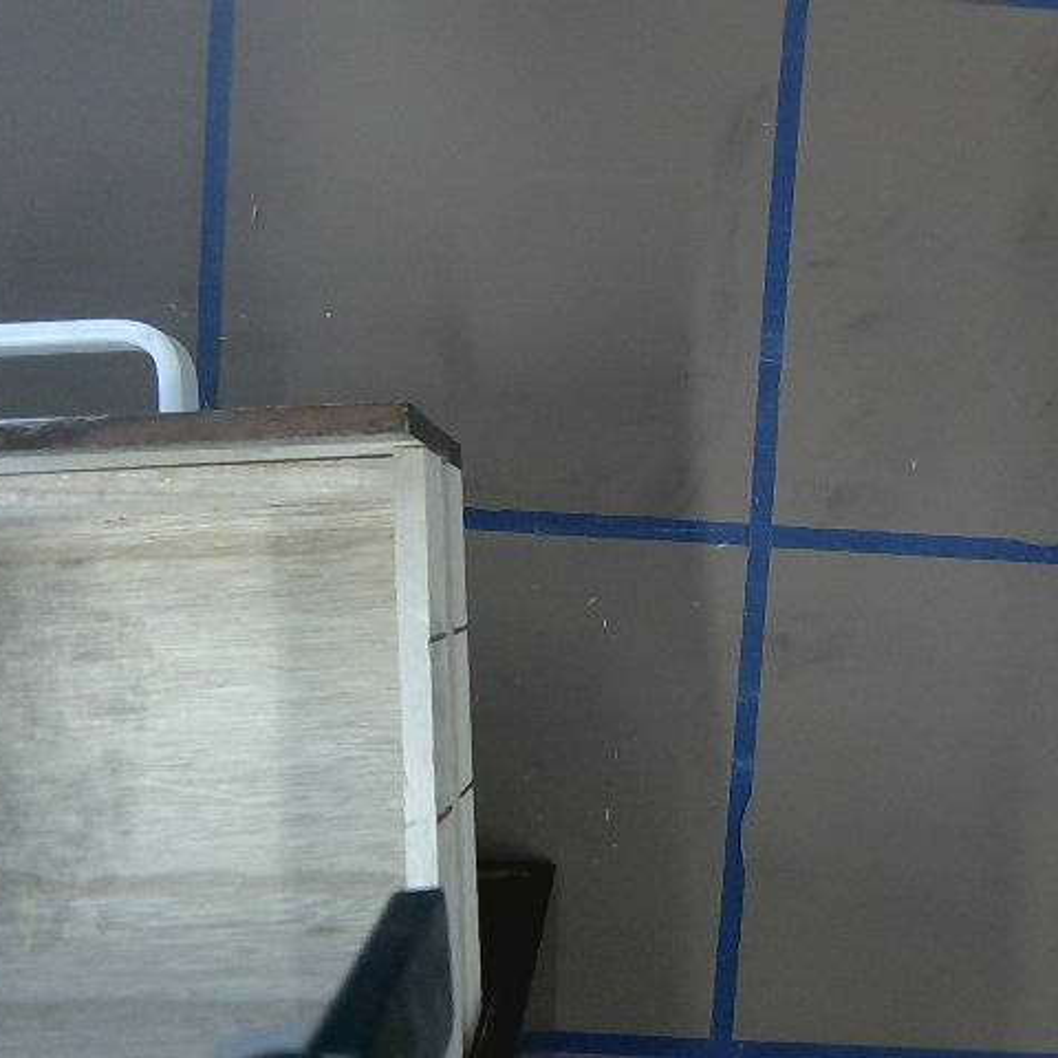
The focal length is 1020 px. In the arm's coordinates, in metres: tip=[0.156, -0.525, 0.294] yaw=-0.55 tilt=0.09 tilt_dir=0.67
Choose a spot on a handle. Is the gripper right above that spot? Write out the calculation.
Handle: at (67, 336)
Spot straight below the gripper: (689, 651)
Offset right in the image ≈ -0.192 m
Offset up in the image ≈ 0.118 m
Image right, in the arm's axes = (cos(yaw), sin(yaw)) = (cos(-0.55), sin(-0.55)) = (0.853, -0.523)
Image up, in the arm's axes = (-sin(yaw), cos(yaw)) = (0.523, 0.853)
Move = offset right * image right + offset up * image up = -0.192 * (0.853, -0.523) + 0.118 * (0.523, 0.853) = (-0.102, 0.201) m
Target = tip + move = (0.156, -0.525) + (-0.102, 0.201) = (0.054, -0.324) m
Length of the move = sqrt((-0.102)^2 + 0.201^2) = 0.225 m
Lined up (within 0.02 m)? 0.225 >= 0.02, so no
